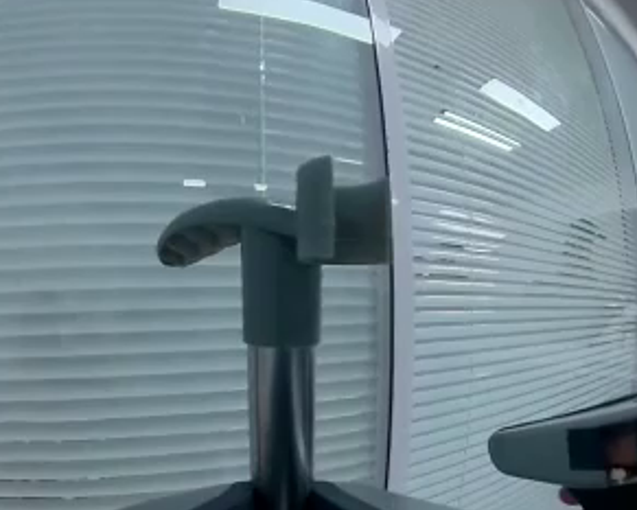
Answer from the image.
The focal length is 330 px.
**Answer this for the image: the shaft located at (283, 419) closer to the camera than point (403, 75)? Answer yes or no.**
Yes.

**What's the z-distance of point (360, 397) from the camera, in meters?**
Its depth is about 0.367 meters.

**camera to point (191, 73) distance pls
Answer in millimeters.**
347 millimeters or so.

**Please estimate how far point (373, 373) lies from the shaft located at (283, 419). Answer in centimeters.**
Around 31.5 centimeters.

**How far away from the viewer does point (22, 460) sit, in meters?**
I'd estimate 0.204 meters.

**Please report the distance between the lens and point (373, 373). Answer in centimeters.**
I'd estimate 37.9 centimeters.

